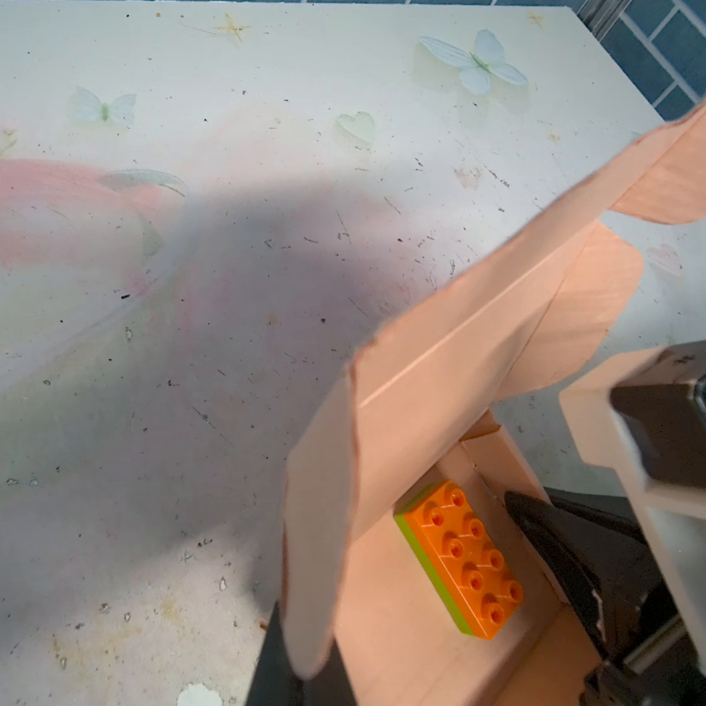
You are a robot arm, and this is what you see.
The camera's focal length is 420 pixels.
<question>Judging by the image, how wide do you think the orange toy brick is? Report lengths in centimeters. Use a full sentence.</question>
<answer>The orange toy brick has a width of 3.6 cm.</answer>
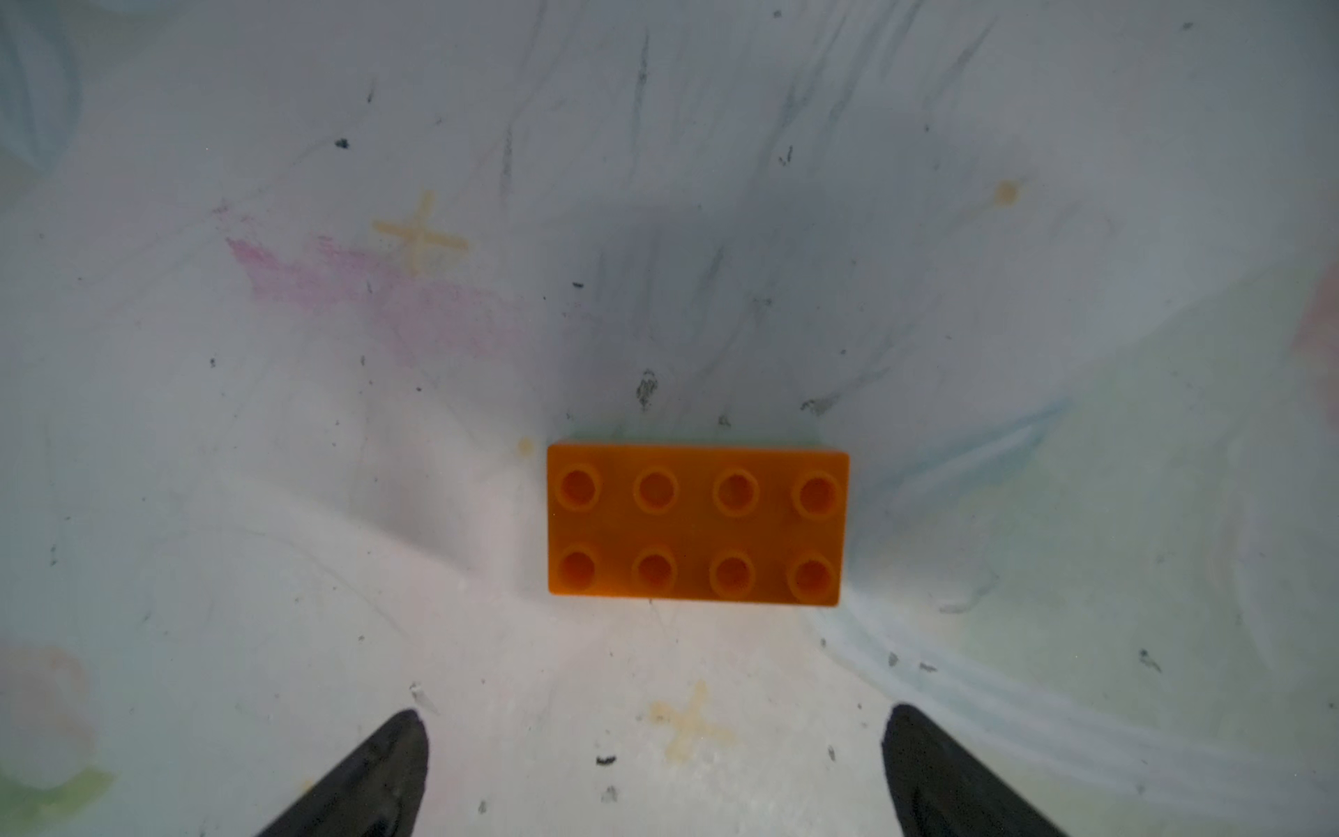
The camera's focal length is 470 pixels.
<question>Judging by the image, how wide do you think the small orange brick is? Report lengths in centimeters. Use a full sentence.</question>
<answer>The small orange brick has a width of 3.2 cm.</answer>
